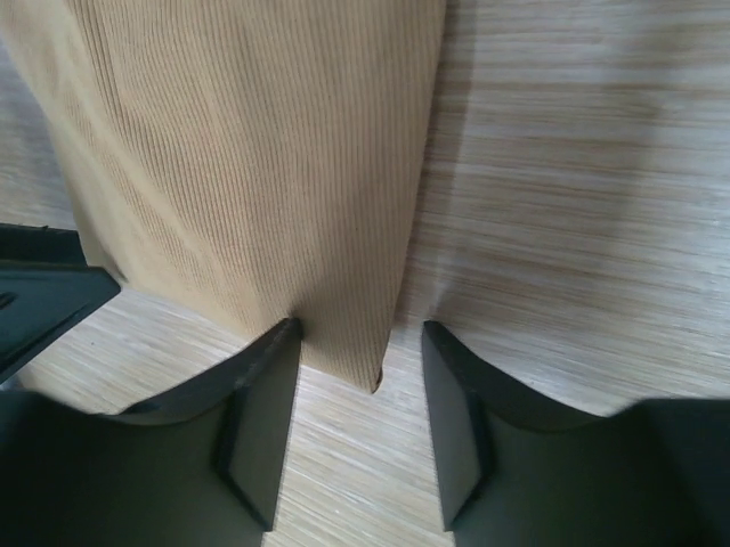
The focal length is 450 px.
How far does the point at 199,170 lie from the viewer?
0.139 metres

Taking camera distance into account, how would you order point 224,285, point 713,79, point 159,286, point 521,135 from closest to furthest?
1. point 713,79
2. point 521,135
3. point 224,285
4. point 159,286

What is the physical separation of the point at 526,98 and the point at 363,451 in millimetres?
166

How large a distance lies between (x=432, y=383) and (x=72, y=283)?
151mm

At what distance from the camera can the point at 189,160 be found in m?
0.139

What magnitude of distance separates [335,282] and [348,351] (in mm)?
26

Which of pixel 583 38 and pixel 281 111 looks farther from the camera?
pixel 281 111

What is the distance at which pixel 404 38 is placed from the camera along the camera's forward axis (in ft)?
0.333

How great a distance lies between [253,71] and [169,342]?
0.184 meters

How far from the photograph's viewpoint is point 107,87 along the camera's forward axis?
0.139m

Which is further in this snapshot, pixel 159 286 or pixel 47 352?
pixel 47 352

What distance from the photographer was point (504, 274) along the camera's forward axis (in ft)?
0.418

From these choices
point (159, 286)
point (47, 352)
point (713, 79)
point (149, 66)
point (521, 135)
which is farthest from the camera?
point (47, 352)

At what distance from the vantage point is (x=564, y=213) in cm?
11.1

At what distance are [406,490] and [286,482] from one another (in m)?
0.091

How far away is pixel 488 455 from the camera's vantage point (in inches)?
2.73

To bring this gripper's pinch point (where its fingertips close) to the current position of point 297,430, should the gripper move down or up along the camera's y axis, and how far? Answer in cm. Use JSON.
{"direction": "down", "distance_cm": 6.2}

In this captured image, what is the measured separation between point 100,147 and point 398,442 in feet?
0.530

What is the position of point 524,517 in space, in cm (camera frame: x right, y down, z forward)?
(2.2, 3.4, 6.1)

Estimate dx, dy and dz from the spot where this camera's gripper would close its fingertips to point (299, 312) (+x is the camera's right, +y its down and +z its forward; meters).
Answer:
(-0.020, -0.005, -0.001)

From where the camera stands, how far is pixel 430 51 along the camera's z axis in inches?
4.08

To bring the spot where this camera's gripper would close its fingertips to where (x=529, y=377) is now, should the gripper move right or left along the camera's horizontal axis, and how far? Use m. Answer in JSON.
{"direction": "right", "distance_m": 0.054}

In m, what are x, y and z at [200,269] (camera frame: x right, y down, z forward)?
(-0.060, -0.001, 0.160)

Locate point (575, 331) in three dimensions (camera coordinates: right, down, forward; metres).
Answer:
(0.059, 0.016, 0.125)

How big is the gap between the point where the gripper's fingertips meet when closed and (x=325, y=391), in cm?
6.2

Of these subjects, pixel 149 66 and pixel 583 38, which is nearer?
pixel 583 38

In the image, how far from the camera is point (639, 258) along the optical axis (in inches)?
4.22
